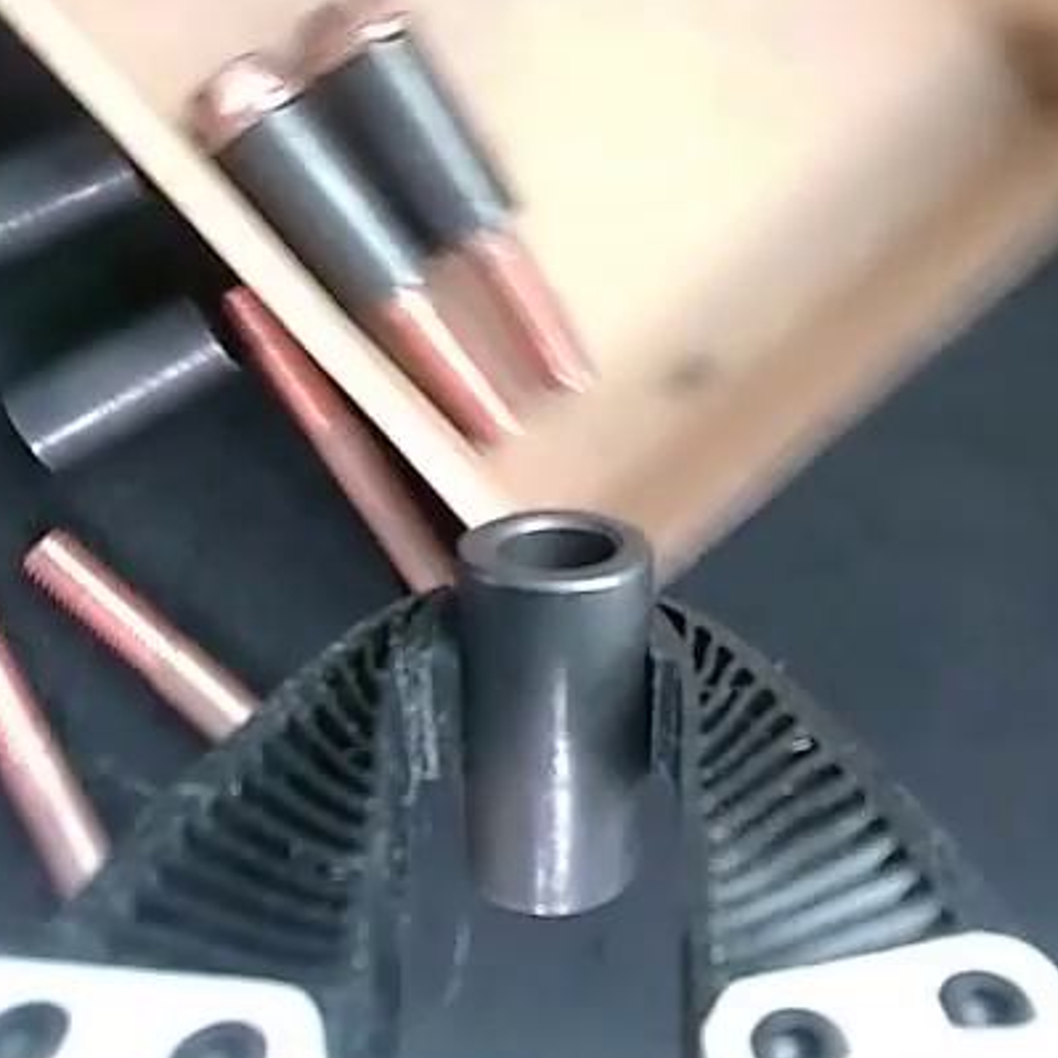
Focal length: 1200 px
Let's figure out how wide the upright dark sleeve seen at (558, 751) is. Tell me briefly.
The real width of the upright dark sleeve seen at (558, 751) is roughly 19 mm.
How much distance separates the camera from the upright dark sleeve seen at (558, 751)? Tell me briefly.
The depth of the upright dark sleeve seen at (558, 751) is 120 mm.
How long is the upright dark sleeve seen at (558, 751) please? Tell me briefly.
The physical length of the upright dark sleeve seen at (558, 751) comes to roughly 41 mm.
